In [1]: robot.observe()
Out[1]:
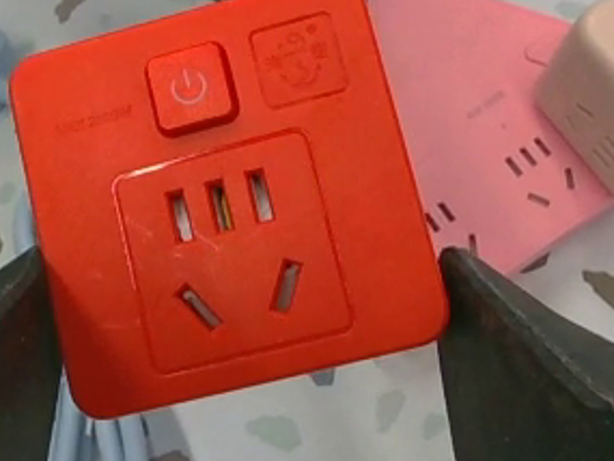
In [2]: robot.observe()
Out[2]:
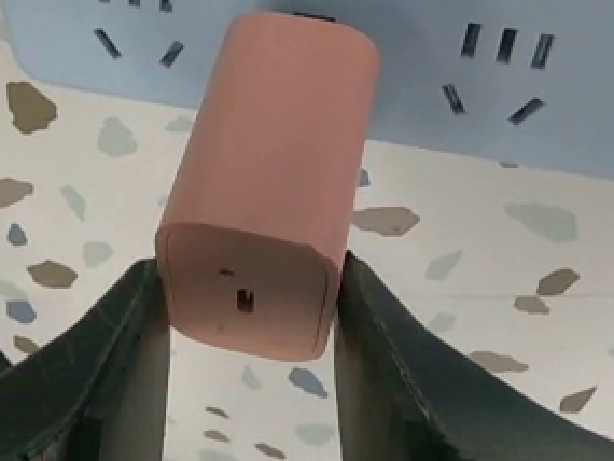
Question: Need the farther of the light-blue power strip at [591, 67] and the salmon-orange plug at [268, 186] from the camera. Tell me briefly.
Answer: The light-blue power strip is farther.

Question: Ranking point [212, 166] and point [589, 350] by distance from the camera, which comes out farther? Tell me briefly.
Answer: Probably point [589, 350].

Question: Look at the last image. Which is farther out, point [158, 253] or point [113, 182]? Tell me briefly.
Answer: Point [113, 182] is more distant.

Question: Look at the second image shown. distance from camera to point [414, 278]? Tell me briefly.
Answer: I'd estimate 0.252 metres.

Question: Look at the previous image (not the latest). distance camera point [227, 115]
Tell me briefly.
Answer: 0.127 metres.

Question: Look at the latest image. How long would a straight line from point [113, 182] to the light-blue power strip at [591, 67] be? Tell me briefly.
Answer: Just about 0.141 metres.

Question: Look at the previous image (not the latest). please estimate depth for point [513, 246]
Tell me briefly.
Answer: I'd say 0.290 metres.

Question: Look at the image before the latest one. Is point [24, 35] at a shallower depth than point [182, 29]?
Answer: No

